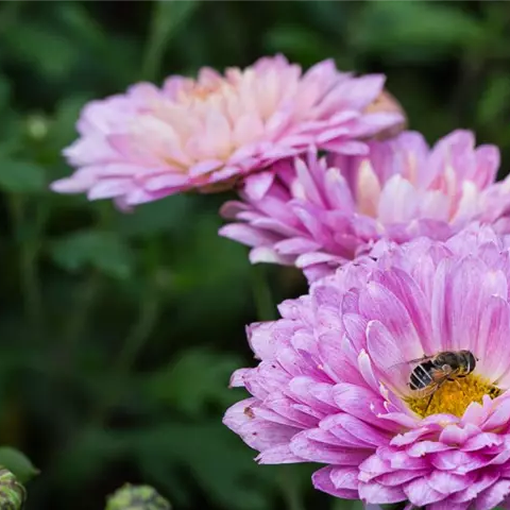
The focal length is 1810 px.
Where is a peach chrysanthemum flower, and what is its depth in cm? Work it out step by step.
Pixel: (217, 128)
Edges: (51, 185), (379, 92)
Apparent size = √((379 - 51)² + (185 - 92)²) = 341 px
True size ≈ 5.5 cm
Depth = focal length · true size / apparent size = 1810 · 5.5 / 341 = 29.2 cm
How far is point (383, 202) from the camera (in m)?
0.279
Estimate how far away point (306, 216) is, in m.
0.271
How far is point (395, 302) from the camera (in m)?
0.262
